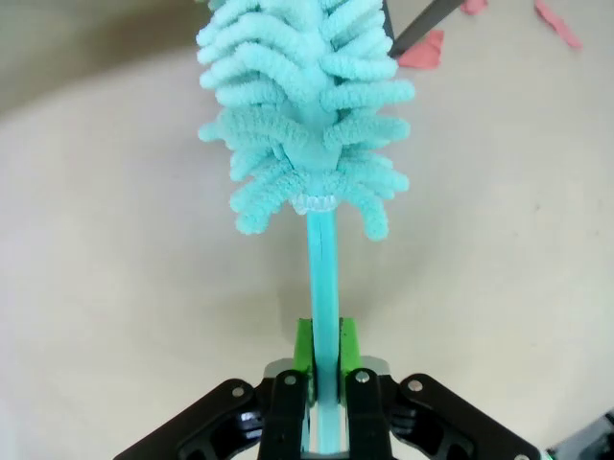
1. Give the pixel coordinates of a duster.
(309,125)
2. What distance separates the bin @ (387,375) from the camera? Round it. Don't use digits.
Not found.
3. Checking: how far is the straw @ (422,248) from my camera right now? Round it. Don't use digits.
Not in view.
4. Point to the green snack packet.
Can't see any green snack packet.
